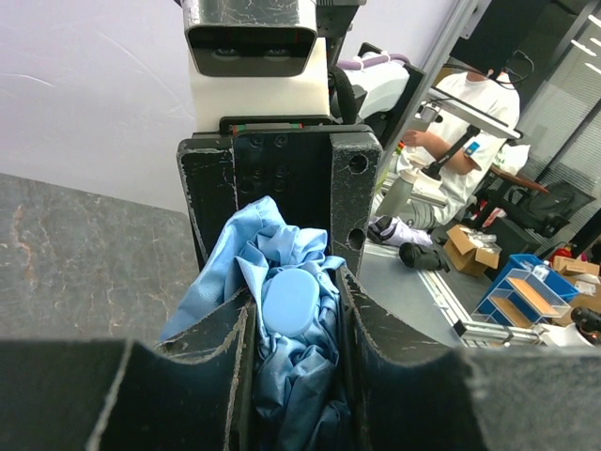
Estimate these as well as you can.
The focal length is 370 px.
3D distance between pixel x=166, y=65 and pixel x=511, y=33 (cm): 73.1
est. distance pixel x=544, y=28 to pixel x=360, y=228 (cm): 544.1
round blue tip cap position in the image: x=289, y=298
